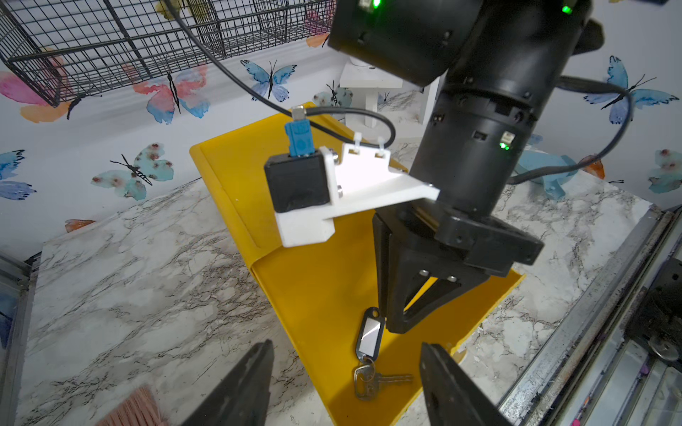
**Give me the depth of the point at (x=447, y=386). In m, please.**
0.069 m or so.

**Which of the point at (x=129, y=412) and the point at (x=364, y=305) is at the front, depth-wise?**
The point at (x=364, y=305), I think.

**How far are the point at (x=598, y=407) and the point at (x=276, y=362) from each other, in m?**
It comes to 0.424 m.

